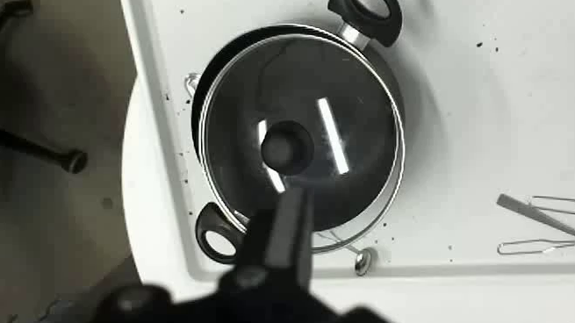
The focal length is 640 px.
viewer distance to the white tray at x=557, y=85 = 71.3 centimetres.
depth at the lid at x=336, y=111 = 77.1 centimetres.
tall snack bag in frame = No.
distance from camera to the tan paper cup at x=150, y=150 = Not visible.
